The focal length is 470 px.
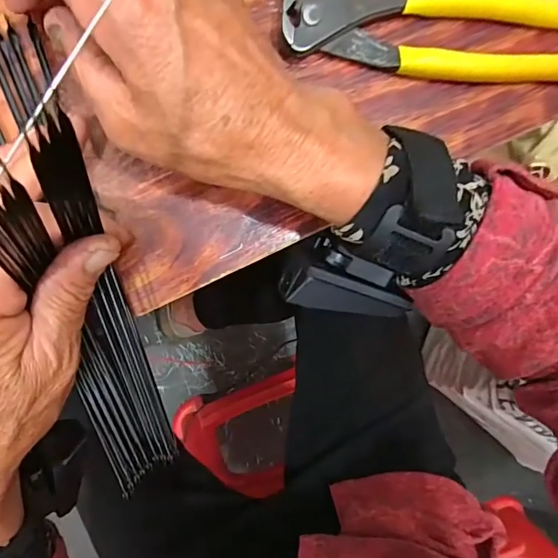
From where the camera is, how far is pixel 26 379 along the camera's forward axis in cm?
18.0

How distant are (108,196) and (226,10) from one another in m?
0.10

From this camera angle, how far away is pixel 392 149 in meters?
0.22

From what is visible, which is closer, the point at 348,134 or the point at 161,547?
the point at 348,134

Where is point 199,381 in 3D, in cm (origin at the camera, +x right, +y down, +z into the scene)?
(-17.8, 22.8, 99.3)

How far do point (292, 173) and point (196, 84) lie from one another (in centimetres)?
5.0

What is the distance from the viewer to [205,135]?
0.19 meters

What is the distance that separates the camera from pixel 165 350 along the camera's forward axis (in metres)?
0.99

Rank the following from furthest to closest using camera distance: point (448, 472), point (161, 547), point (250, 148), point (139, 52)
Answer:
1. point (448, 472)
2. point (161, 547)
3. point (250, 148)
4. point (139, 52)

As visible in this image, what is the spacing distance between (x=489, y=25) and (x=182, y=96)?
18.4 cm

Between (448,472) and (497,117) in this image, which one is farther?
(448,472)

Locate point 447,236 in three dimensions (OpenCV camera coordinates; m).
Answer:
(0.072, -0.017, 0.216)

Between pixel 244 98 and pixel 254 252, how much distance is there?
0.08m

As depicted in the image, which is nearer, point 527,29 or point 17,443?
point 17,443

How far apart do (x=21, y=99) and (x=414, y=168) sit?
0.19 m

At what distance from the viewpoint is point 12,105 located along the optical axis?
0.23m

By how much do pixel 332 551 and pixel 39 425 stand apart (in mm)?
265

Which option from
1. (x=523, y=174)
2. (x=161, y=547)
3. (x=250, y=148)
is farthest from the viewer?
(x=161, y=547)

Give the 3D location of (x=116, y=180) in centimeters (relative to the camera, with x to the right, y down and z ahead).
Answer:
(-8.4, -4.9, 23.7)

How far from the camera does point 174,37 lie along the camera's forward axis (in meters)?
0.18

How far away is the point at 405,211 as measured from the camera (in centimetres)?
20.9

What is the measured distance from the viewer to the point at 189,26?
7.01 inches

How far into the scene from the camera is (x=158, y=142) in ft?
0.64
